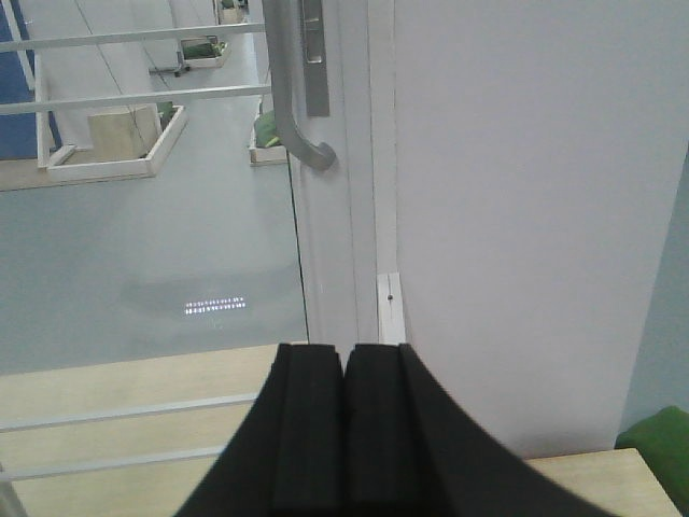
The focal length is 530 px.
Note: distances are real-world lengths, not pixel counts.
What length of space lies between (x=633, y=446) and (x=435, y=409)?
110.9 cm

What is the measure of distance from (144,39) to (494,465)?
1.856ft

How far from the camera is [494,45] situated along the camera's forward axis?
0.587m

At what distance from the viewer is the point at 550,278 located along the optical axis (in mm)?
740

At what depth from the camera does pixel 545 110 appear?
624mm

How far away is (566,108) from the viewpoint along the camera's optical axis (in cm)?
62.5

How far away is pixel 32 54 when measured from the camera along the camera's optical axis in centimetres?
53.7

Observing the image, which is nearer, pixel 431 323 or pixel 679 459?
pixel 431 323

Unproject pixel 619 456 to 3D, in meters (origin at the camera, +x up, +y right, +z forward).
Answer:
(-0.364, 0.470, 0.915)

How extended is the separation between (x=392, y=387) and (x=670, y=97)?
2.220ft

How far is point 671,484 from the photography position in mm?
1056

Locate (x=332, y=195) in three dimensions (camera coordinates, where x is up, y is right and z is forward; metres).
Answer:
(0.055, -0.012, 0.632)

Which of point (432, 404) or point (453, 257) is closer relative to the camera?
point (432, 404)

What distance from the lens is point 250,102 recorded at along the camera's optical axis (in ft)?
1.919

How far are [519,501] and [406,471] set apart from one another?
0.73 inches

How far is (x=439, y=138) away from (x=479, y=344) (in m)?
0.326

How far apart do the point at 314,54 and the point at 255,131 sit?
11.0 centimetres

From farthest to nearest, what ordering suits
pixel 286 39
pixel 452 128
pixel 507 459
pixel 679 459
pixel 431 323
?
1. pixel 679 459
2. pixel 431 323
3. pixel 452 128
4. pixel 286 39
5. pixel 507 459

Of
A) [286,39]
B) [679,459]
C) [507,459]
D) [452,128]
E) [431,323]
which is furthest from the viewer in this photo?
[679,459]

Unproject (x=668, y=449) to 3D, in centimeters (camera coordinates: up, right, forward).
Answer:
(-42.6, 66.6, 110.1)

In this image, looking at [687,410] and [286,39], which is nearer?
[286,39]

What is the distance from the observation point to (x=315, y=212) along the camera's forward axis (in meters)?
0.642

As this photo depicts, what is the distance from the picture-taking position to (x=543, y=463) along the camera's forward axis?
914mm
